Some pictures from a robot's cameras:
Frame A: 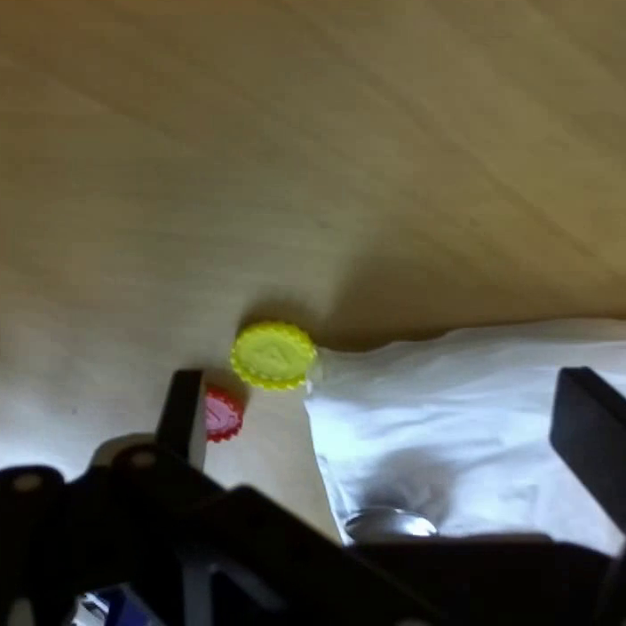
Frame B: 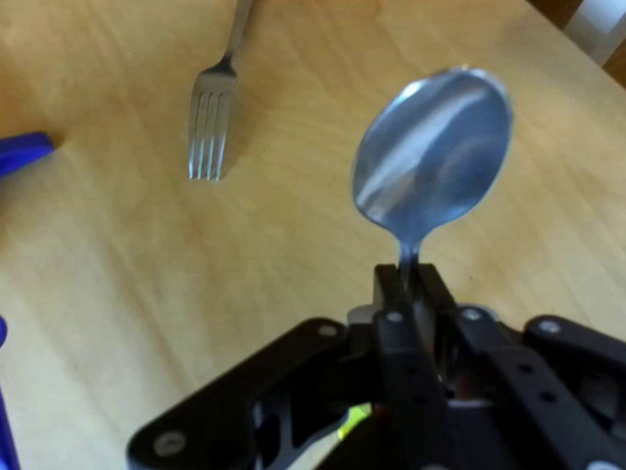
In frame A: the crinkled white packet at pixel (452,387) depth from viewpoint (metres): 0.244
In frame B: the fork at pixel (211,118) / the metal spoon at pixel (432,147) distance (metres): 0.207
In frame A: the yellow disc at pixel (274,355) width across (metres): 0.032
